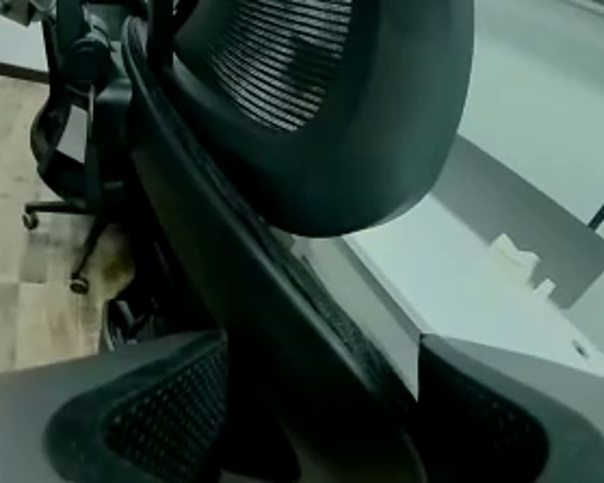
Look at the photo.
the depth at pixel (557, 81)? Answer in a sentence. The distance from the camera to pixel (557, 81) is 0.947 m.
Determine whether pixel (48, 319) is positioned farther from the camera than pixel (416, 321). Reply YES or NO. YES
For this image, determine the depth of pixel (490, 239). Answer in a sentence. Measured from the camera, pixel (490, 239) is 0.950 m away.
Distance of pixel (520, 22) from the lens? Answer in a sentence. Pixel (520, 22) has a depth from the camera of 1.011 m.
